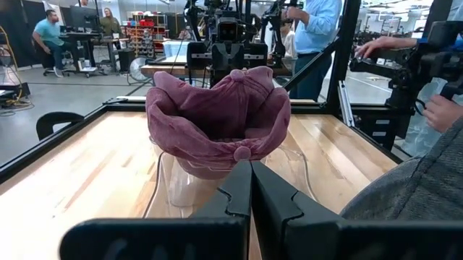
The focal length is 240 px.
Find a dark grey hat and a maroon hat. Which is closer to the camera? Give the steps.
Dark grey hat: pixel (415, 198), depth ≈ 9.3 cm
Maroon hat: pixel (216, 118), depth ≈ 26.1 cm
Depths: 9.3 < 26.1
Closer: dark grey hat
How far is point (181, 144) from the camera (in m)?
0.221
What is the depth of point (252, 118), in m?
0.276
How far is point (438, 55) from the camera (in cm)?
71.3
